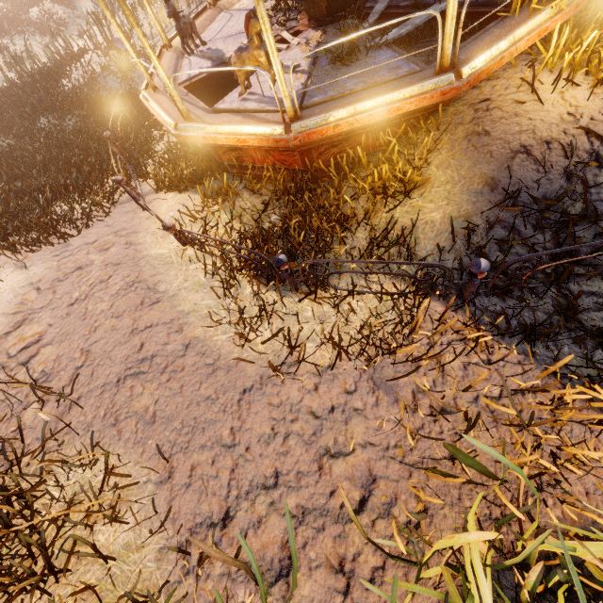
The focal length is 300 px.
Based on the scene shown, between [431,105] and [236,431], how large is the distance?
4.43 metres

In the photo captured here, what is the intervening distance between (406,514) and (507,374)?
1.57 metres

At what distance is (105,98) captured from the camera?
9531 mm

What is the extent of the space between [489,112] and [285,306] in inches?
140

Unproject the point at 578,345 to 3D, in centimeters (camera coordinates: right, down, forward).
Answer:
(256, 40, 278)

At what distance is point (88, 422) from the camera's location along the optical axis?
3049 mm

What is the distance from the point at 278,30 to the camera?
5863 mm

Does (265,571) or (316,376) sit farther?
(316,376)

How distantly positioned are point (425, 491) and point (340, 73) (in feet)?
17.4

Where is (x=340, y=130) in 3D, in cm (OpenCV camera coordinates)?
(50, -217, 382)

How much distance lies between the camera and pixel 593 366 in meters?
2.62

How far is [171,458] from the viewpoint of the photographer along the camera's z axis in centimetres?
273

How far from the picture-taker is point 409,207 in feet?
13.2

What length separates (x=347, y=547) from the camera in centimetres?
230

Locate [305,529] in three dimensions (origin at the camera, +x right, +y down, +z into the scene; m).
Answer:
(0.03, 1.80, 2.38)

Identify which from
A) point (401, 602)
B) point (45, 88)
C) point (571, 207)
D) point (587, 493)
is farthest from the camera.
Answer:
point (45, 88)

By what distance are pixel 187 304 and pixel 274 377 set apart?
157cm

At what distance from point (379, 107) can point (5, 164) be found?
30.9 ft

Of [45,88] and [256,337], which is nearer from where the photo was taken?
[256,337]

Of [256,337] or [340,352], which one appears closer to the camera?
[340,352]

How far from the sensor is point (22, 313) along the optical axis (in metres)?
4.25

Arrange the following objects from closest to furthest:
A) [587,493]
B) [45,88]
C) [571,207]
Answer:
[587,493] → [571,207] → [45,88]

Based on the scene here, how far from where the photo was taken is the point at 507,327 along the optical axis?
2.83 m
